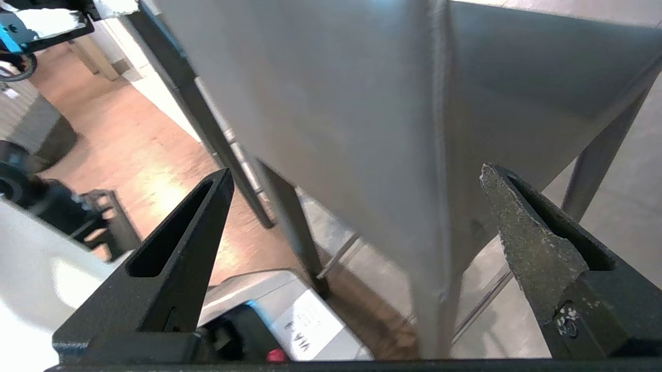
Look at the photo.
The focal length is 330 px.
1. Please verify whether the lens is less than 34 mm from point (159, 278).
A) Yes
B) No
B) No
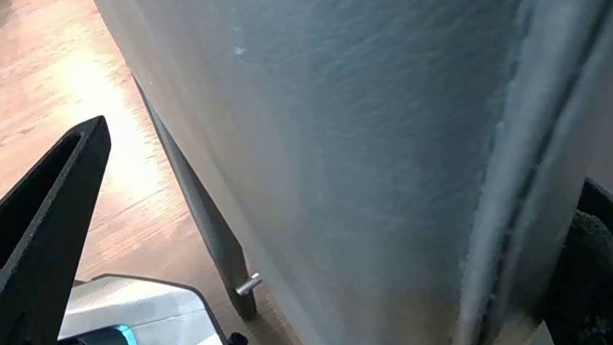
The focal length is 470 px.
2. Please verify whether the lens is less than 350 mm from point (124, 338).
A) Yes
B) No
B) No
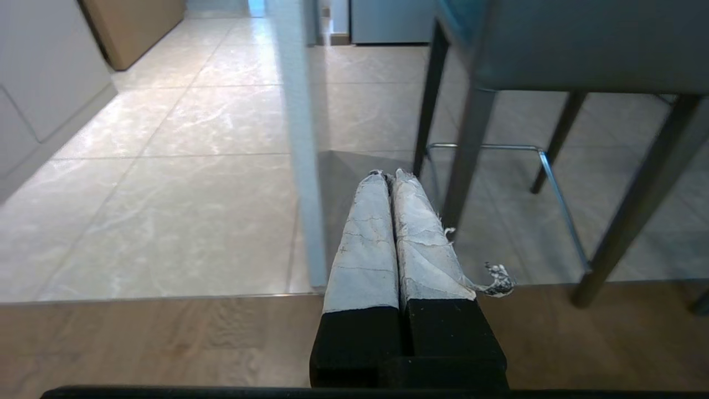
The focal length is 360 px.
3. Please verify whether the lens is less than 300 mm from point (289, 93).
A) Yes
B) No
B) No
